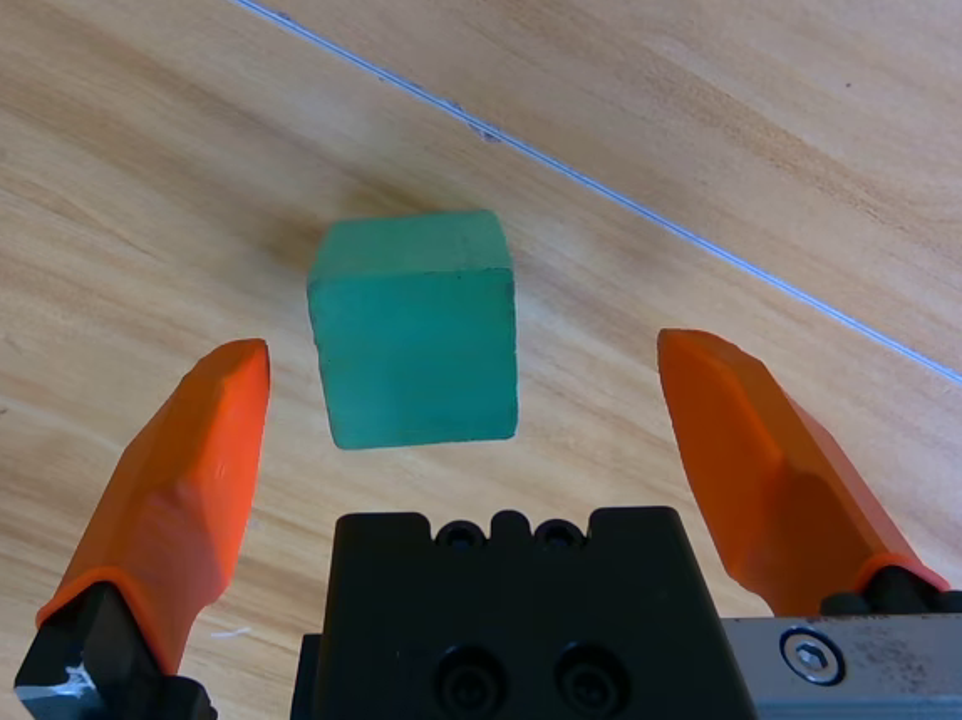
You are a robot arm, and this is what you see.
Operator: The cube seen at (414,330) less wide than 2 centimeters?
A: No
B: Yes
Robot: A
